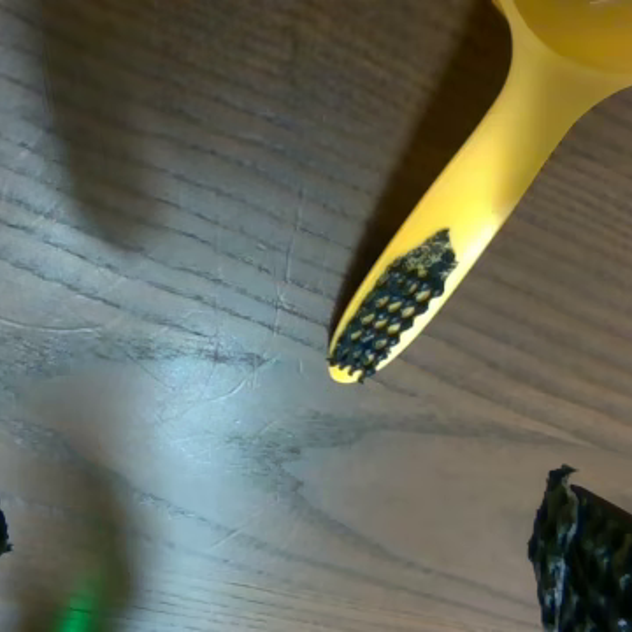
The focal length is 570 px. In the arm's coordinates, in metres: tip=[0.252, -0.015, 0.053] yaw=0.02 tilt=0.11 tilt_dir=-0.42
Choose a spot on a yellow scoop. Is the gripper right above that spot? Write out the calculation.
Yellow scoop: at (596, 46)
Where the gripper would land: (243, 325)
Gap right in the image ≈ 0.061 m
Gap up in the image ≈ 0.070 m
Image right, in the arm's axes = (cos(yaw), sin(yaw)) = (cos(0.02), sin(0.02)) = (1.000, 0.020)
Image up, in the arm's axes = (-sin(yaw), cos(yaw)) = (-0.020, 1.000)
Move = gap right × image right + gap up × image up = 0.061 × (1.000, 0.020) + 0.070 × (-0.020, 1.000) = (0.060, 0.071) m
Goal = tip + move = (0.252, -0.015) + (0.060, 0.071) = (0.312, 0.056) m
Length of the move = √(0.060² + 0.071²) = 0.093 m
Lined up (within 0.02 m)? 0.093 ≥ 0.02, so no
